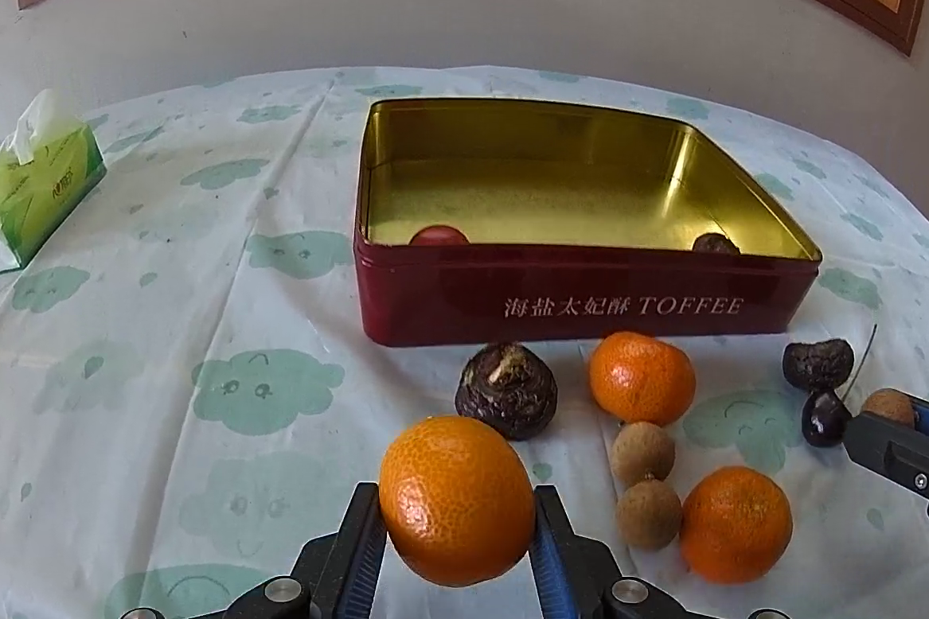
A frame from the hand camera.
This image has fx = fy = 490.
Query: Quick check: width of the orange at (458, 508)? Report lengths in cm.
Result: 3.3 cm.
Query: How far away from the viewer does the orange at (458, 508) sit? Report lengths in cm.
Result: 9.8 cm.
